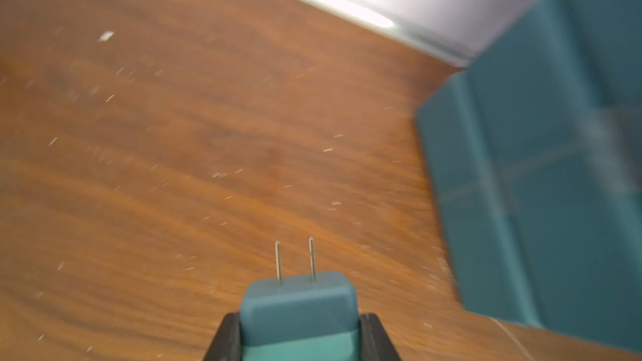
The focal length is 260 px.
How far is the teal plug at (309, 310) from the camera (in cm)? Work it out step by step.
True size ≈ 3.6 cm
Opposite edges: (240, 311), (358, 310)
Size in pixels = sqrt((358 - 240)^2 + (311 - 310)^2) = 118 px
Distance = focal length * true size / size in pixels = 260 * 3.6 / 118 = 7.9 cm
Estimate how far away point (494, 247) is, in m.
0.21
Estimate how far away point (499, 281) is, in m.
0.21
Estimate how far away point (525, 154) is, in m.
0.19
